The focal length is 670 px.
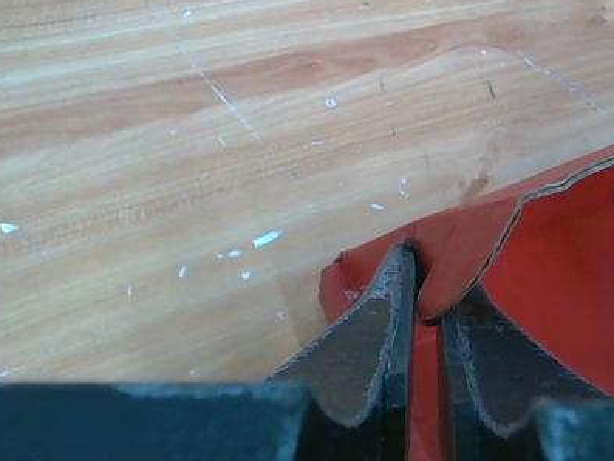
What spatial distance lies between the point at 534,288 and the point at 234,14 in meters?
0.14

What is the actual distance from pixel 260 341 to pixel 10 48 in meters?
0.12

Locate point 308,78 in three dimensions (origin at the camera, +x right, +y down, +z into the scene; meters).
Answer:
(0.001, -0.053, 0.235)

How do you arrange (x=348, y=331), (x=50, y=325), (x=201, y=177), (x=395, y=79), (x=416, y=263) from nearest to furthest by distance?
(x=348, y=331)
(x=416, y=263)
(x=50, y=325)
(x=201, y=177)
(x=395, y=79)

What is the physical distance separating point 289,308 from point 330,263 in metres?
0.02

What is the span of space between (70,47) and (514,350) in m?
0.18

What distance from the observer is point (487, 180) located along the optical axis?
0.773 ft

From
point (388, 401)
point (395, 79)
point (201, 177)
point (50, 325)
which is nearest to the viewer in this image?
point (388, 401)

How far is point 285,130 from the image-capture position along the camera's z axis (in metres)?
0.23

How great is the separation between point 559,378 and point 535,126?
0.618 ft

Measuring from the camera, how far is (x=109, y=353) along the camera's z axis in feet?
0.65

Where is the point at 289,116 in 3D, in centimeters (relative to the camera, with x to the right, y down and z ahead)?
(-0.5, -3.8, 22.9)

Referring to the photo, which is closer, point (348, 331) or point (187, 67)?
point (348, 331)

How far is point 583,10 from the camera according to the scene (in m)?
0.27

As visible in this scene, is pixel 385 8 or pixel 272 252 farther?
pixel 385 8

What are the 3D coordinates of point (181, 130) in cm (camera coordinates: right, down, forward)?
(-3.8, -3.2, 22.1)

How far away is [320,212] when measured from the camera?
220mm

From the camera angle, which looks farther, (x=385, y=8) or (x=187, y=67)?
(x=385, y=8)

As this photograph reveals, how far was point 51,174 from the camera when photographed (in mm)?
209

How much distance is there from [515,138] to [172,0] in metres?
0.13

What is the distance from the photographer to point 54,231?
0.20 m

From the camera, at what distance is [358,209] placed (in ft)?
0.73

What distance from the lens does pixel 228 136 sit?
0.22 m
